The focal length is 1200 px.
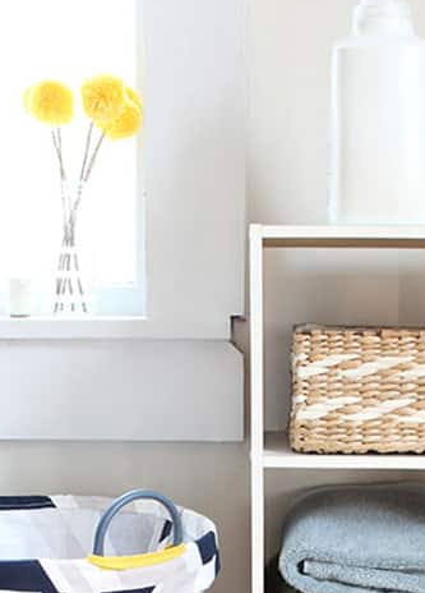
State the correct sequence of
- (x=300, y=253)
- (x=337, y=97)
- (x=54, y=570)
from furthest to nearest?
1. (x=300, y=253)
2. (x=337, y=97)
3. (x=54, y=570)

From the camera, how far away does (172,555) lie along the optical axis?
1.25 metres

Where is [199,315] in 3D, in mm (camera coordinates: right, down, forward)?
(-17, 25, 1621)

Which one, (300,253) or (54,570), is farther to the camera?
(300,253)

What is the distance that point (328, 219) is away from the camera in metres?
1.58

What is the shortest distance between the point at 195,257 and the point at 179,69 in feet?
0.81

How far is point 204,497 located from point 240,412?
136 millimetres

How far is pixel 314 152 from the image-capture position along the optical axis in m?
1.64

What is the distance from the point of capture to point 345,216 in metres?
1.39

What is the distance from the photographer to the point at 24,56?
5.86 ft

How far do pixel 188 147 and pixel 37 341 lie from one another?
1.09ft

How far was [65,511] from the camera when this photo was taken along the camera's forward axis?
1.56m

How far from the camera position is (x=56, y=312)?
1721 mm

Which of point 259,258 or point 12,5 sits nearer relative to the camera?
point 259,258

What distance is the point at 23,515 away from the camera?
155 cm

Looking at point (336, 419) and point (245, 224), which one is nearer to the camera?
point (336, 419)

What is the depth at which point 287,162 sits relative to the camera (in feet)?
5.39

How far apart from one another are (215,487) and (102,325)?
0.90 ft

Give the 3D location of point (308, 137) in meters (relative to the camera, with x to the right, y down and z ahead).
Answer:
(0.13, -0.21, 1.64)

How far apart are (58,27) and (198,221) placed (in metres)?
0.39

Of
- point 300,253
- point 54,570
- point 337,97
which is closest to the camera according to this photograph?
point 54,570

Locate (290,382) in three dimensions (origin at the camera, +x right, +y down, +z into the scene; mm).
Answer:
(105, 116, 1611)

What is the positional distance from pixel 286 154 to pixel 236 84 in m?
0.11
